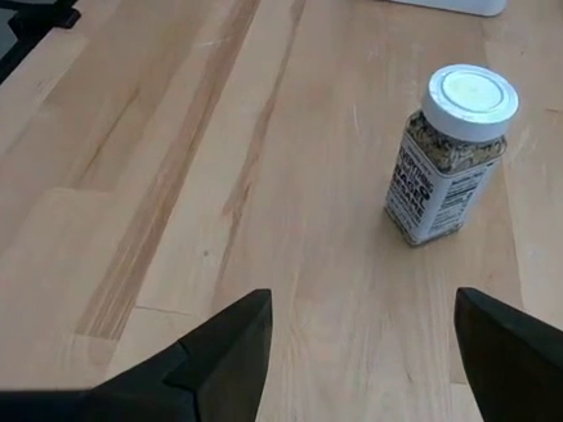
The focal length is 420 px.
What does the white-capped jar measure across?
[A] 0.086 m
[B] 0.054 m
B
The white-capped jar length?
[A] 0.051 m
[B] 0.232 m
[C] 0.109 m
C
